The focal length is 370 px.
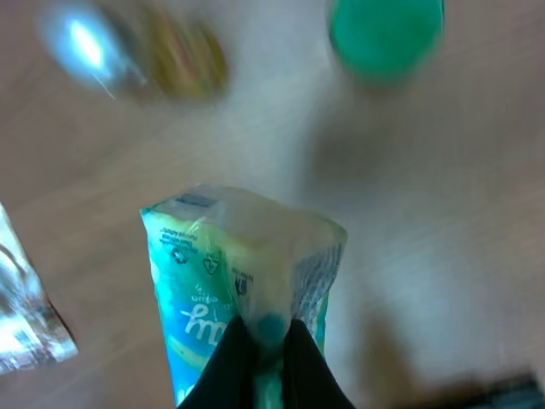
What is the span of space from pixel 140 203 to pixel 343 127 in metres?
0.201

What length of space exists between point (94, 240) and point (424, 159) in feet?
1.056

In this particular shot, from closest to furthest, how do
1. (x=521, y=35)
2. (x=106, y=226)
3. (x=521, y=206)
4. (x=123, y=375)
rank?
(x=521, y=35) < (x=521, y=206) < (x=106, y=226) < (x=123, y=375)

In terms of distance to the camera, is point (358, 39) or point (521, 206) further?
point (521, 206)

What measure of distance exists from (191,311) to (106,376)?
0.396 metres

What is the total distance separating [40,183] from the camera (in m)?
0.358

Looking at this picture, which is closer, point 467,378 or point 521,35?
point 521,35

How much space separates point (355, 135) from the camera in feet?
1.019

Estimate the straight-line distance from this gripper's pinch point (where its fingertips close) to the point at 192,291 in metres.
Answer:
0.030

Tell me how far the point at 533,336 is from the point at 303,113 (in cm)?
30.9

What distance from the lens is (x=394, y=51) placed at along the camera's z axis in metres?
0.211

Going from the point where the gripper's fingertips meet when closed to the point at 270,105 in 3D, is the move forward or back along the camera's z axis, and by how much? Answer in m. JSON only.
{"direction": "forward", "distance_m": 0.216}

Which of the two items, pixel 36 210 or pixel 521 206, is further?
pixel 36 210

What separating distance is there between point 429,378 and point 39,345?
1.368 feet

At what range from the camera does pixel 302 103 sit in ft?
1.009

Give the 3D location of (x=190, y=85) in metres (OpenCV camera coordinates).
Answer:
(-0.070, -0.101, 0.313)

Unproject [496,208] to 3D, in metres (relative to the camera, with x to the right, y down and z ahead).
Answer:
(0.196, 0.003, 0.316)

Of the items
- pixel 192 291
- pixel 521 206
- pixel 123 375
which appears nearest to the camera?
pixel 192 291

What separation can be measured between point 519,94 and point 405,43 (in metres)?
0.142

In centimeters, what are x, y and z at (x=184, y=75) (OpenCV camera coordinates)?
(-7.4, -10.9, 31.1)

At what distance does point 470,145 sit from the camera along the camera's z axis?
30.3 centimetres

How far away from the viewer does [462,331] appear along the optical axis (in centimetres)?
35.7

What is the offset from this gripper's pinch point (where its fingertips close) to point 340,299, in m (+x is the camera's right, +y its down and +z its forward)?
(0.065, 0.059, 0.266)

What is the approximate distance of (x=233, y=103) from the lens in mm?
314

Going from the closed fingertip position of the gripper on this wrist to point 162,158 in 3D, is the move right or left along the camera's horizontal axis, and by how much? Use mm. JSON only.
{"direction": "left", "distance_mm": 101}

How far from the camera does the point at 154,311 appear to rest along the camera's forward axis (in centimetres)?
39.0

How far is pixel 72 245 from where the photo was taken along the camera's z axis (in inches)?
14.83
